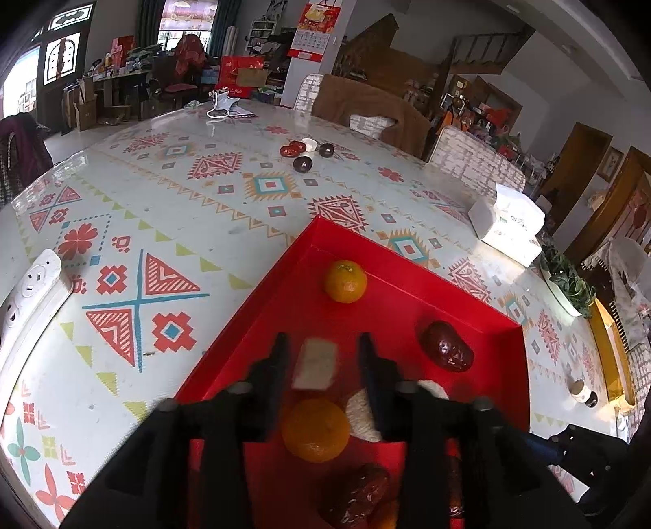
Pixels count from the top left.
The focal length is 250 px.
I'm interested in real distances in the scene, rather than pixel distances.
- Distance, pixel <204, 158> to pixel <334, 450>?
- 365 millimeters
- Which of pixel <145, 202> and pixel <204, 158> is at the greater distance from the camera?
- Pixel <204, 158>
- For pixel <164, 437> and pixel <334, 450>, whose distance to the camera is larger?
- Pixel <334, 450>
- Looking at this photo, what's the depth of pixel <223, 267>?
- 191 millimeters
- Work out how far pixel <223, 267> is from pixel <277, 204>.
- 107 millimeters
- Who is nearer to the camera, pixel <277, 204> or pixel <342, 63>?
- Pixel <277, 204>
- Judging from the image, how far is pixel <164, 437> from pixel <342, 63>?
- 3679 millimeters
